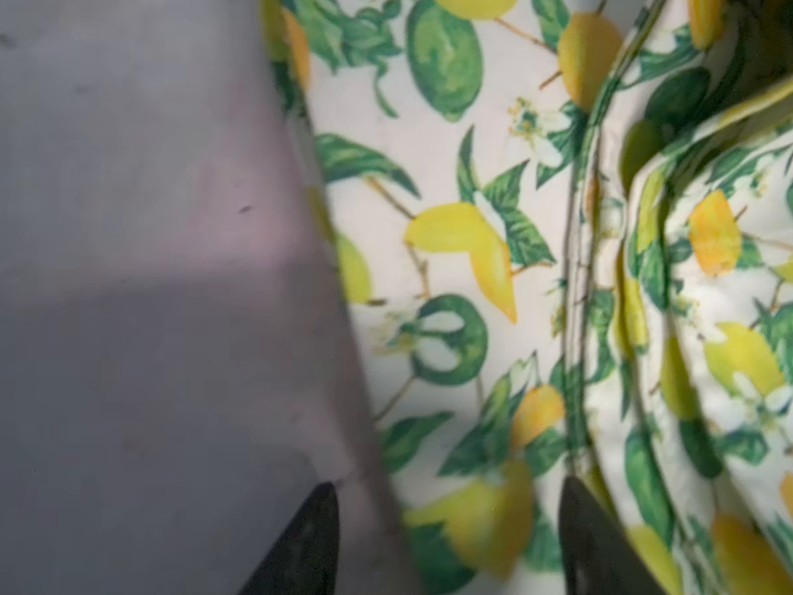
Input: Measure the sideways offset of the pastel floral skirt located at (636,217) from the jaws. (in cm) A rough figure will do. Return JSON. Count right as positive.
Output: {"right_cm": 5}
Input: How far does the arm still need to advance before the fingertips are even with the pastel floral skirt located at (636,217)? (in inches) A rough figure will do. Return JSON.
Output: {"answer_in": 2}
